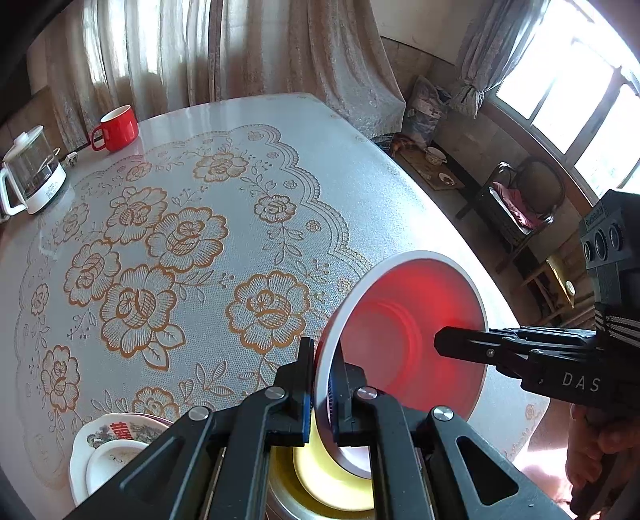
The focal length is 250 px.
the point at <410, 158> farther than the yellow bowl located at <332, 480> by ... 185cm.
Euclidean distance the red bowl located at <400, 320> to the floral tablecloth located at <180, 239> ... 27cm.
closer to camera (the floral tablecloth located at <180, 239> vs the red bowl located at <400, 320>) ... The red bowl.
